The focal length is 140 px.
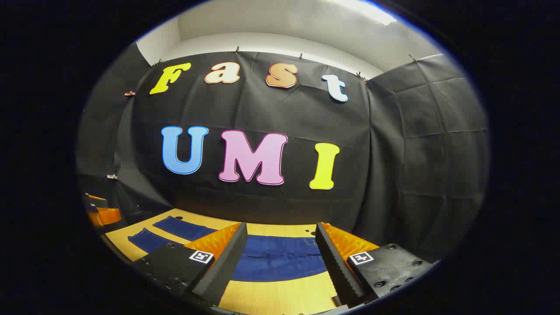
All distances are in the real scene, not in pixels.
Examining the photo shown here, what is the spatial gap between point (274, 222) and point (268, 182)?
31.4 centimetres

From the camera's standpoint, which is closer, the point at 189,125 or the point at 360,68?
the point at 189,125

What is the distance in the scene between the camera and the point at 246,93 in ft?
2.437

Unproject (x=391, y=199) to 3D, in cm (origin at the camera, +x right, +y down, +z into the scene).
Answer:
(78.7, 30.9, 73.2)

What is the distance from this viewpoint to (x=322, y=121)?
0.835 metres

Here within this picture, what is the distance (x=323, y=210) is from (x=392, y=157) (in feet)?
2.192

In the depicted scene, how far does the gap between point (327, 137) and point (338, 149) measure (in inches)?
4.61

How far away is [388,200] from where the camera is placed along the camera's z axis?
75.4 cm

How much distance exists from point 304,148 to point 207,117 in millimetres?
616

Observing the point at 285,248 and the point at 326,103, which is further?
the point at 326,103

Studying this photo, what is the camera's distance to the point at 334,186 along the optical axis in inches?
34.07

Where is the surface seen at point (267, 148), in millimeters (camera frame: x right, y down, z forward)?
(-74, -76, 774)

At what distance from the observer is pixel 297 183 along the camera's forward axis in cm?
82.1

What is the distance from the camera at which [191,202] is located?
736 millimetres

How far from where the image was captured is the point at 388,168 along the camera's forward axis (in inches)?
31.80

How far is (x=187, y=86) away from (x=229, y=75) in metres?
0.306

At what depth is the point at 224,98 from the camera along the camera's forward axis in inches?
28.68

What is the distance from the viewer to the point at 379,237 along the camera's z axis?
70.8 centimetres

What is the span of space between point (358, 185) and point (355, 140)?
371 millimetres

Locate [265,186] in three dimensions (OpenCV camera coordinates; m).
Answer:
(-0.087, 0.168, 0.794)

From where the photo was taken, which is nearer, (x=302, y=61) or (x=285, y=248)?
(x=285, y=248)
